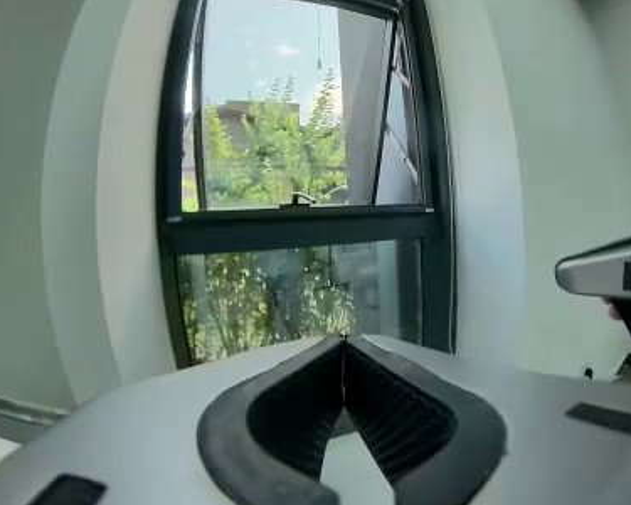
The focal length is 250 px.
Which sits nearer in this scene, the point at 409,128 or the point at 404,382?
the point at 404,382

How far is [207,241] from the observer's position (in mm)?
578

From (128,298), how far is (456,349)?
0.853 metres

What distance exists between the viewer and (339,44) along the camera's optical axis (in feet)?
2.372

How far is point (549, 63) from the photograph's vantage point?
0.422 meters

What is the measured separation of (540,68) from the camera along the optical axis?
1.380 ft

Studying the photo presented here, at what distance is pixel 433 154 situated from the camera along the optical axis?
26.39 inches

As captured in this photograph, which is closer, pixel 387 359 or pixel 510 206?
pixel 387 359

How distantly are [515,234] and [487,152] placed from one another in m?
0.222

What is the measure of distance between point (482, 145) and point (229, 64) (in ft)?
2.626

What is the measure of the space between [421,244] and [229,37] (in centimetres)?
93.7

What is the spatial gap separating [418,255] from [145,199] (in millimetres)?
774

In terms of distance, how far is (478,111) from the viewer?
0.518 metres

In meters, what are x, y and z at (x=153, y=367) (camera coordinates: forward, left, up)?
(0.427, 0.297, -0.219)

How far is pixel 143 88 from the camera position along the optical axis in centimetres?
37.1

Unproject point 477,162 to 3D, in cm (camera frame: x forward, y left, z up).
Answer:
(56.5, -42.7, 23.0)

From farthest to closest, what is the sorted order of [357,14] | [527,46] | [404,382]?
[357,14]
[527,46]
[404,382]

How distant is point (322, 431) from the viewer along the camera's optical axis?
101 millimetres

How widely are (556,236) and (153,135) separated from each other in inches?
38.13

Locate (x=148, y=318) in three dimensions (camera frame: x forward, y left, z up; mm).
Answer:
(438, 309, -130)

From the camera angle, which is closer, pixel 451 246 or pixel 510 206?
pixel 510 206

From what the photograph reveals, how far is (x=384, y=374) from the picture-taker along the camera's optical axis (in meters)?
0.085

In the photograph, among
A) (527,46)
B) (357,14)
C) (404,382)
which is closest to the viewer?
(404,382)
